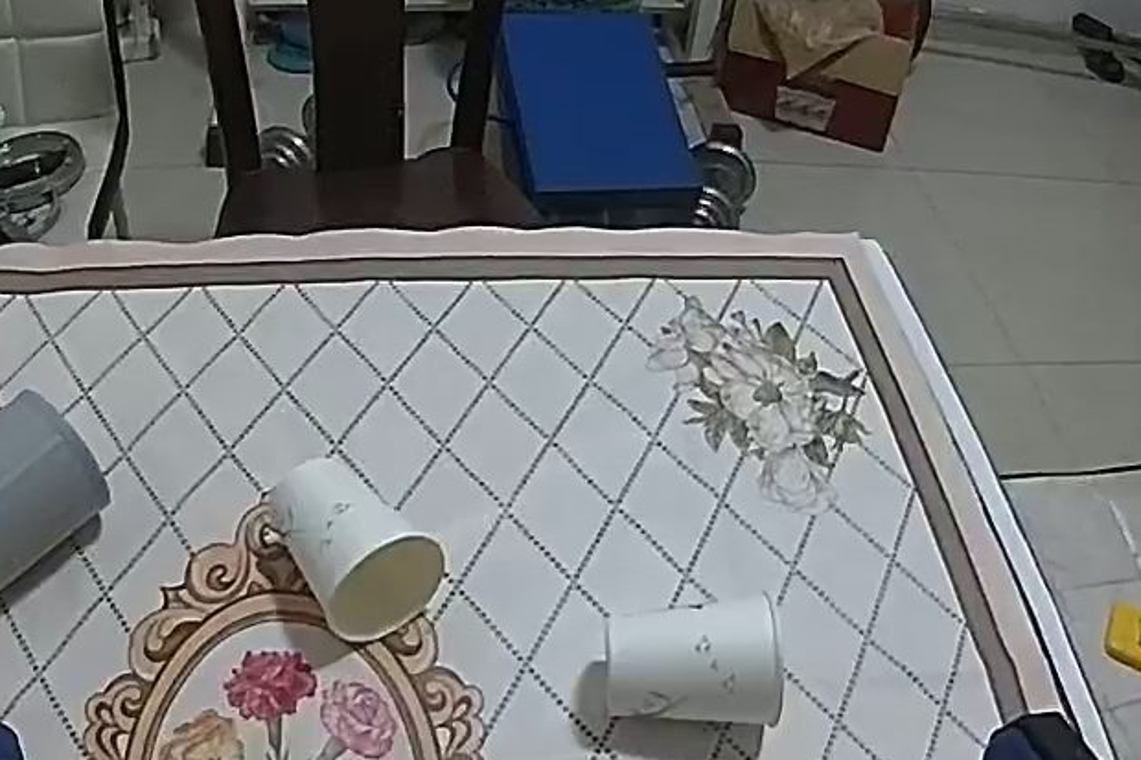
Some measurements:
Set the gripper width for the white paper cup at (374, 571): how wide is it? Reply in plain English.
Answer:
roughly 0.060 m
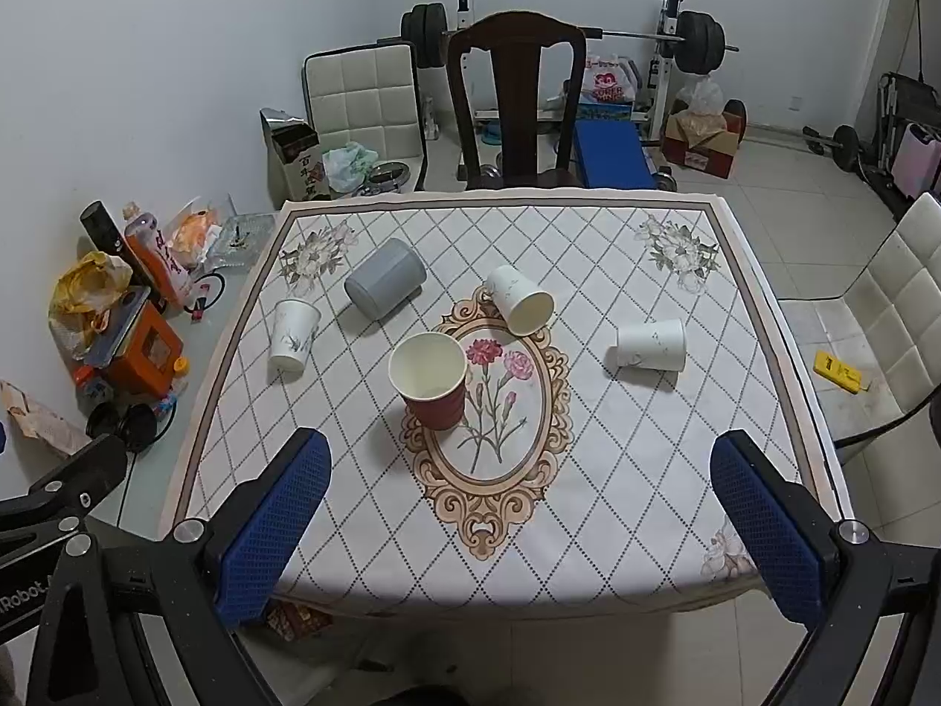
Set the gripper width for the grey cup at (393, 271): how wide is it? Reply in plain English.
Answer:
roughly 0.113 m
